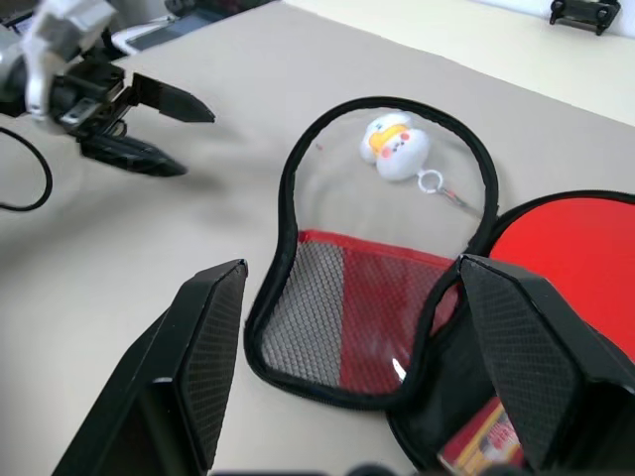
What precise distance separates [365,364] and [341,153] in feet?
0.70

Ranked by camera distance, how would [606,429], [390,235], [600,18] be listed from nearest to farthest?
1. [606,429]
2. [390,235]
3. [600,18]

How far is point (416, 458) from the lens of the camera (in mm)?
214

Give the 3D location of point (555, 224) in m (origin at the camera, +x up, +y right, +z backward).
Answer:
(0.011, 0.187, -0.299)

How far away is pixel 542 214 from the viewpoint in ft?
1.00

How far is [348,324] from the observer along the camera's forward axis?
0.862 ft

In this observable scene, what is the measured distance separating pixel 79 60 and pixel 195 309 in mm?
311

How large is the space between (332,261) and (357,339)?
0.204 ft

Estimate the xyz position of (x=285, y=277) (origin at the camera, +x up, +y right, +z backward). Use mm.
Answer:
(-28, -20, -285)

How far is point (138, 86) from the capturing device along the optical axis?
34.2cm

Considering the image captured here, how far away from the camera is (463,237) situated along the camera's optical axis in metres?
0.30

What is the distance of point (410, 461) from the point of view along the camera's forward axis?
0.708 ft

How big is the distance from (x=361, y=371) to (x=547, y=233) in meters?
0.18

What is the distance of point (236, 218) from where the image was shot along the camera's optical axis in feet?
1.13

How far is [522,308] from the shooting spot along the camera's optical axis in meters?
0.07

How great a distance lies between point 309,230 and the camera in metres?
0.30

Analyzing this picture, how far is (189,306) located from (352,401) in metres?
0.18

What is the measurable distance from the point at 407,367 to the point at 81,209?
0.33m

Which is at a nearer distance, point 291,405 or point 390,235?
point 291,405

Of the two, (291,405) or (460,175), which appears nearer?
(291,405)

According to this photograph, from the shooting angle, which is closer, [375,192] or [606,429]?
[606,429]

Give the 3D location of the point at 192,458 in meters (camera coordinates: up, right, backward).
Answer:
(-0.038, -0.021, -0.067)

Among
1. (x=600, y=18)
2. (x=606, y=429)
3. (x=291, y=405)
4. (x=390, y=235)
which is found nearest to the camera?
(x=606, y=429)
